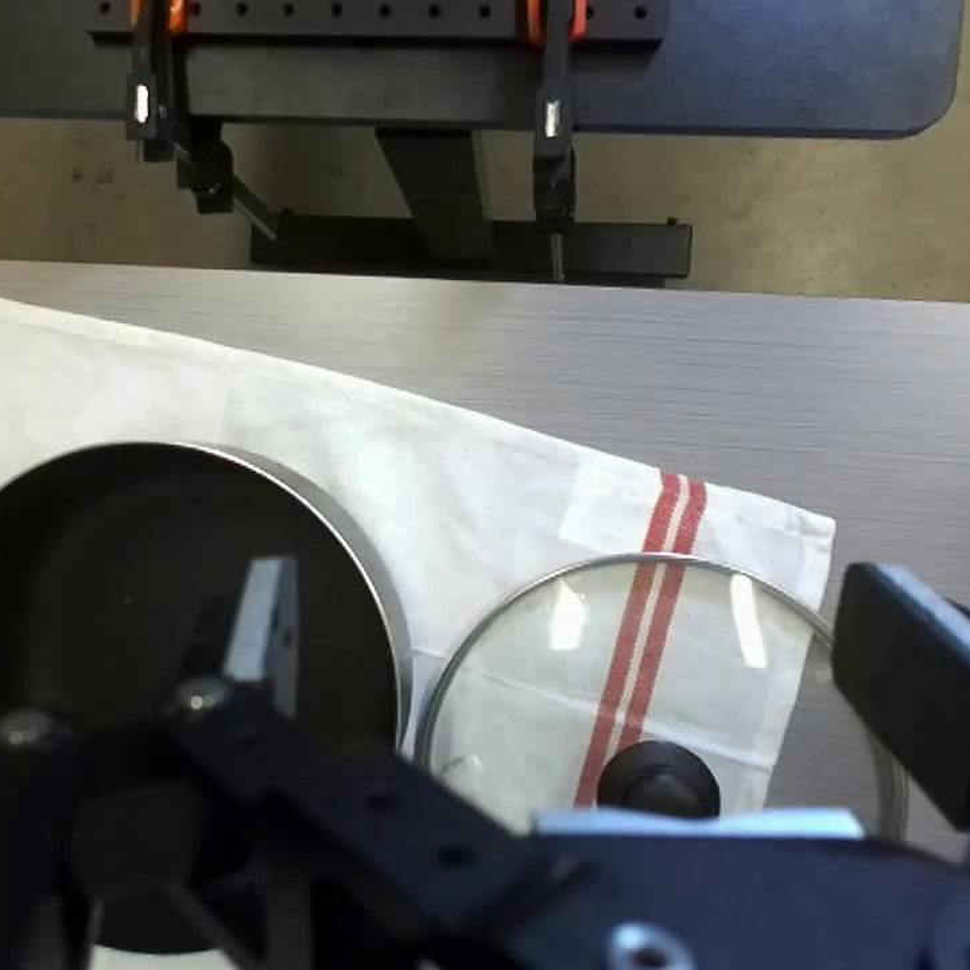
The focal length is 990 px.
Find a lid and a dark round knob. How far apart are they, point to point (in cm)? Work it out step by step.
Lid: at (623, 682), depth ≈ 53.5 cm
Dark round knob: at (659, 779), depth ≈ 48.2 cm
Gap across the image ≈ 3.7 cm
Depth gap = 53.5 - 48.2 = 5.3 cm
Straight-line distance = √(gap across the image² + depth gap²) = √(3.7² + 5.3²) = 6.5 cm
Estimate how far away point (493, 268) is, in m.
1.162
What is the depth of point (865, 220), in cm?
131.7
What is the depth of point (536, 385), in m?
0.533
